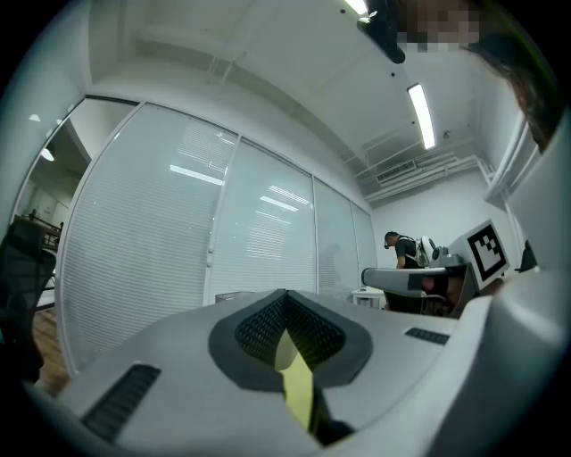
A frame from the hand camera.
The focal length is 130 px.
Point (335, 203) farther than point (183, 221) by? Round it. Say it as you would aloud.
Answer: one hundred twenty-six centimetres
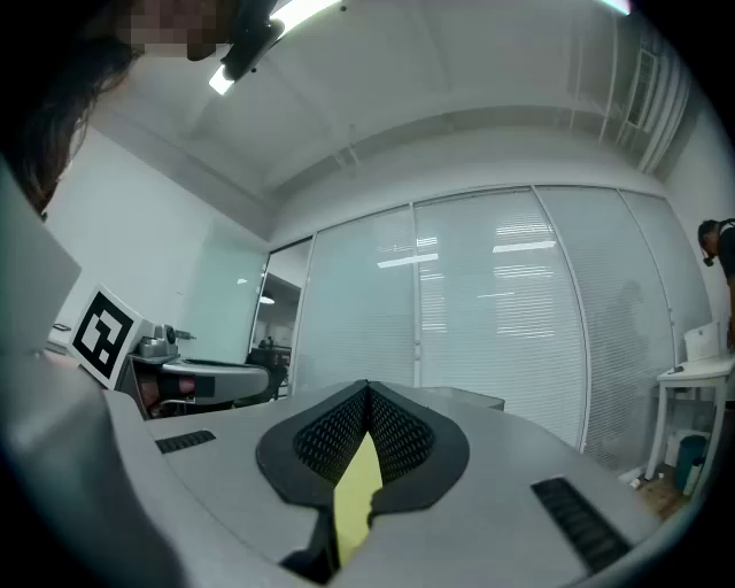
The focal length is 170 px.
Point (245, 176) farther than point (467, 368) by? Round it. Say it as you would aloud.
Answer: ninety-nine centimetres
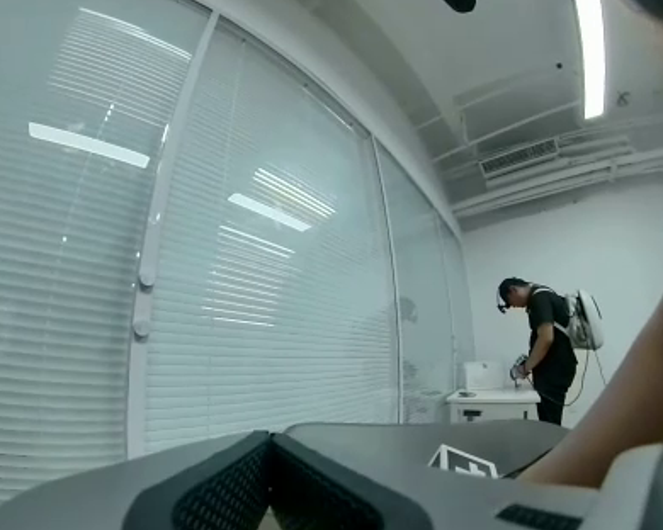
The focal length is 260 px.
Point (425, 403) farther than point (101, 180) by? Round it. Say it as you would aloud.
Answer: ninety-seven centimetres
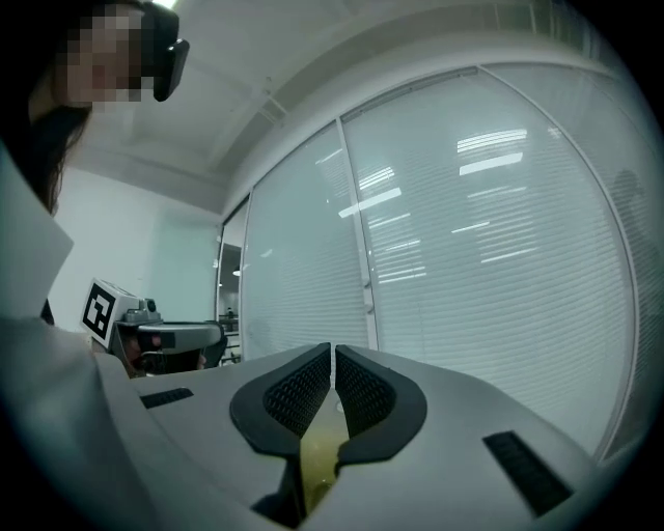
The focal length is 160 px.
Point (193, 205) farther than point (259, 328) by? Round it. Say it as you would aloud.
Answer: sixty-four centimetres
